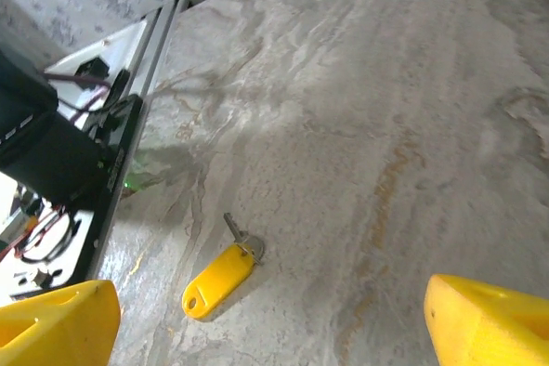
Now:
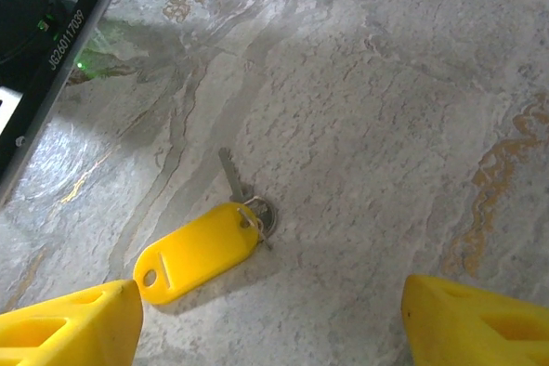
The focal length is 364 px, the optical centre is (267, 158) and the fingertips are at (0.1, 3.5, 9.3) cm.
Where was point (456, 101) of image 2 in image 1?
[360, 148]
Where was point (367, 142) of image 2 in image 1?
[311, 186]
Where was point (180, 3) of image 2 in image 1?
[186, 128]
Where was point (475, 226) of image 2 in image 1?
[378, 219]
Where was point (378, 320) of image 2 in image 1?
[329, 289]
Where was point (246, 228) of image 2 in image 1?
[245, 256]
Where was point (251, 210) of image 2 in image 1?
[247, 245]
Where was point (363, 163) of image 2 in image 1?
[310, 199]
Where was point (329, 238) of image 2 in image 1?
[296, 249]
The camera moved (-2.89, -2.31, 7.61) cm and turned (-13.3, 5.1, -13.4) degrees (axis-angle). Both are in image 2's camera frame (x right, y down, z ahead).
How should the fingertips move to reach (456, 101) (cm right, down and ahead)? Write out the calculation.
Same point in image 1: (360, 148)
Lens distortion: small
With the camera's turn undone = (360, 148) rotated by (13.3, -5.1, 13.4) degrees = (338, 82)
Parallax in x = 338 - 456 = -118 px
Pixels from centre = 338 - 267 = 71 px
Depth = (focal length * move right - pixels from centre * move ahead) / parallax = (364 * (-2.89) - 71 * 7.61) / (-118) = (-1051.96 - 540.31) / (-118) = -1592.27 / (-118) = 13.5 cm
Right of the camera = (x - centre x) * depth / focal length = (456 - 267) * 13.5 / 364 = 7.0 cm
Down from the camera = (y - centre y) * depth / focal length = (101 - 158) * 13.5 / 364 = -2.1 cm
From the fingertips = (right, down, depth) - fingertips = (7.0, -2.1, 13.5) - (0.1, 3.5, 9.3) = (6.9, -5.6, 4.2) cm
If I closed now, would that point be between the fingertips? no
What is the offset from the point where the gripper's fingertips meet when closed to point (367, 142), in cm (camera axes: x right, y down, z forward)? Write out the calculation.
Same point in image 1: (311, 186)
Lens distortion: small
With the camera's turn undone = (311, 186) rotated by (13.3, -5.1, 13.4) degrees = (281, 108)
Parallax in x = 281 - 367 = -86 px
Pixels from centre = 281 - 267 = 14 px
Depth = (focal length * move right - pixels from centre * move ahead) / parallax = (364 * (-2.89) - 14 * 7.61) / (-86) = (-1051.96 - 106.54) / (-86) = -1158.5 / (-86) = 13.5 cm
Right of the camera = (x - centre x) * depth / focal length = (367 - 267) * 13.5 / 364 = 3.7 cm
Down from the camera = (y - centre y) * depth / focal length = (142 - 158) * 13.5 / 364 = -0.6 cm
From the fingertips = (right, down, depth) - fingertips = (3.7, -0.6, 13.5) - (0.1, 3.5, 9.3) = (3.6, -4.1, 4.2) cm
If I closed now, would that point be between the fingertips? no
